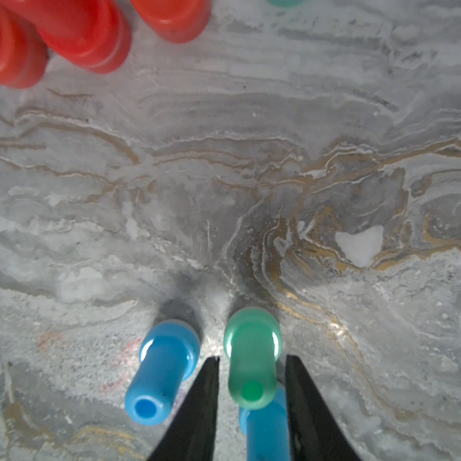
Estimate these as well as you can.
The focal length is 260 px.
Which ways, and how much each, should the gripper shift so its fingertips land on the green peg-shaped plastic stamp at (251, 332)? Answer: The move is 0.1 inches left, 0.2 inches up and 0.6 inches forward.
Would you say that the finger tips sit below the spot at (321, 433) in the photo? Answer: No.
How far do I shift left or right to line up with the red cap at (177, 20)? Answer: Looks like 1.0 inches left.
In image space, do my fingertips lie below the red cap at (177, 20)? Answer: Yes.
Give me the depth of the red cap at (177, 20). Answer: Looks like 3.4 inches.
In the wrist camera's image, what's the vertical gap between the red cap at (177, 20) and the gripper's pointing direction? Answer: A correction of 4.2 inches up.
